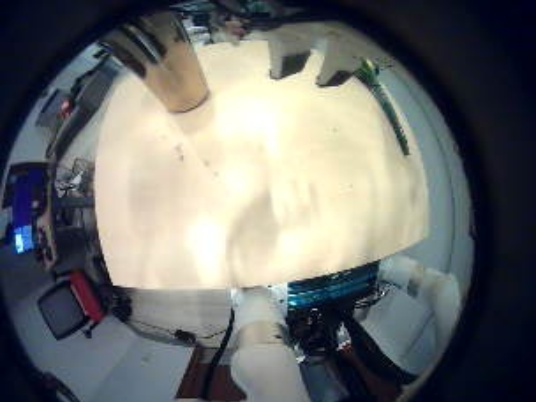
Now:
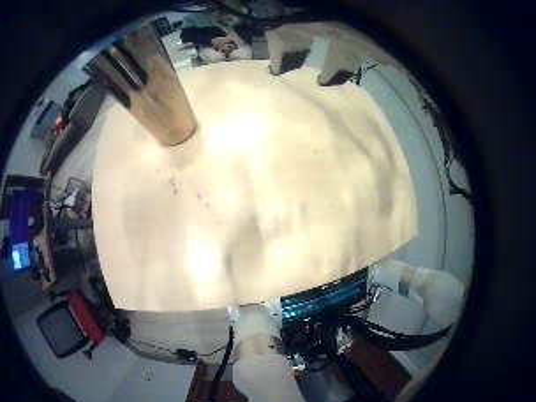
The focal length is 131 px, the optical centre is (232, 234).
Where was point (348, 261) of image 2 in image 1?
[361, 251]
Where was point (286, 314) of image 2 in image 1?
[292, 302]
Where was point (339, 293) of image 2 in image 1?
[347, 285]
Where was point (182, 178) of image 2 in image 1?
[190, 146]
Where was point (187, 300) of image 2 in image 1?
[189, 278]
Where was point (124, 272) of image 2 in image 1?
[124, 246]
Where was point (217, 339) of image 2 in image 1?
[218, 323]
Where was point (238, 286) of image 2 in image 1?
[245, 266]
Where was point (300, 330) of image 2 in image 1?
[303, 320]
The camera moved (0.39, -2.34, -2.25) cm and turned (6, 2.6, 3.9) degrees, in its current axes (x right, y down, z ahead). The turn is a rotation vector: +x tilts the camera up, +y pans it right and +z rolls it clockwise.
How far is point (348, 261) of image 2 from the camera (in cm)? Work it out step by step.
Same point in image 1: (361, 251)
Lens distortion: too large to triangulate
Depth ≈ 25.5 cm
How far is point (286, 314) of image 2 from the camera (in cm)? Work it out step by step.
Same point in image 1: (292, 302)
Lens distortion: too large to triangulate
Depth ≈ 32.4 cm
